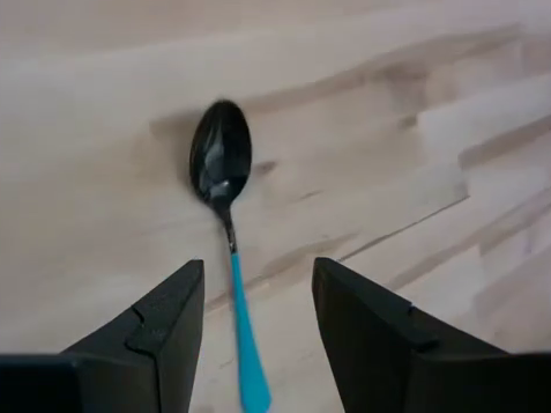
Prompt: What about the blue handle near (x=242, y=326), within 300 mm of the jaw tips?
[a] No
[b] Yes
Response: b

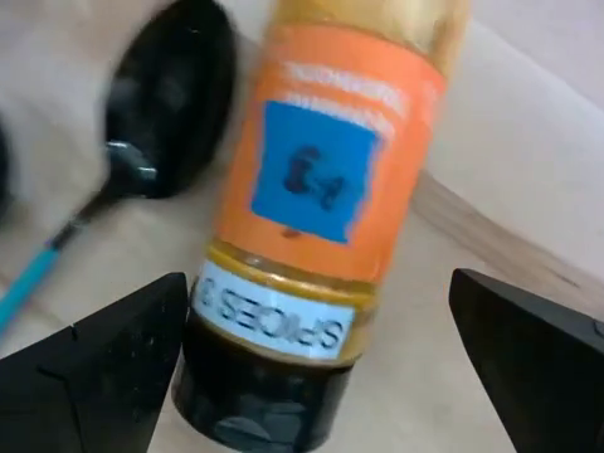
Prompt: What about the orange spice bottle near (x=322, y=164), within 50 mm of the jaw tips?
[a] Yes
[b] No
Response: a

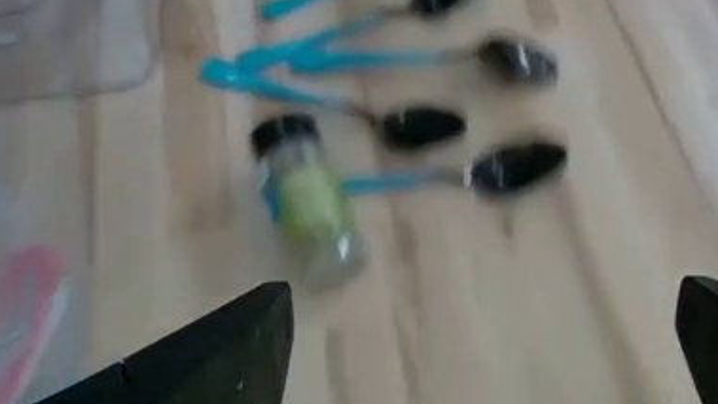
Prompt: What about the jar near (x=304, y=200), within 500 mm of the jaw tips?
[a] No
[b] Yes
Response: b

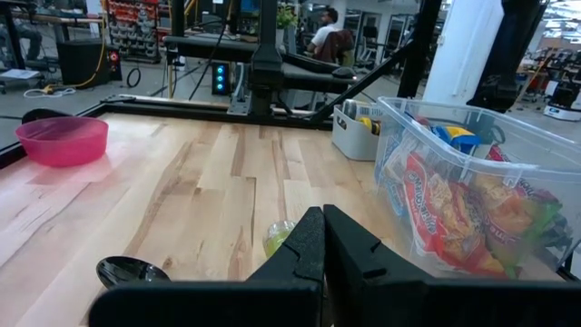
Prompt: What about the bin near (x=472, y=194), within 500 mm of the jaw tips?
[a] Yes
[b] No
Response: a

